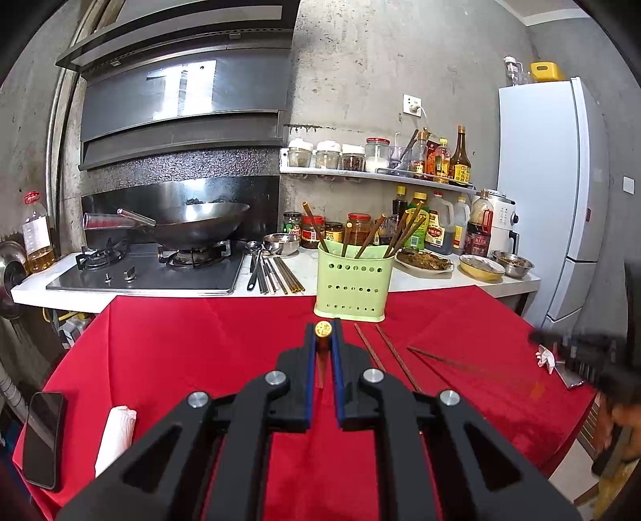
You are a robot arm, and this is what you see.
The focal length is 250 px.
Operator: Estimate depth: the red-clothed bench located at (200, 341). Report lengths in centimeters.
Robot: 37.0 cm
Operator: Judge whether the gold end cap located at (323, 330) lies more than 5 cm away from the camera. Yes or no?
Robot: yes
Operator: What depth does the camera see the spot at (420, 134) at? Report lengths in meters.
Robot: 0.791 m
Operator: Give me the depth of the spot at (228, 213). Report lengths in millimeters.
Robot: 799 mm
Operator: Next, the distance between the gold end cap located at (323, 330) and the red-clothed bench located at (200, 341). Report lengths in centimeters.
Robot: 34.0 cm
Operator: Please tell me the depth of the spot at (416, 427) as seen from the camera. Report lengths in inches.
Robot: 2.1 in
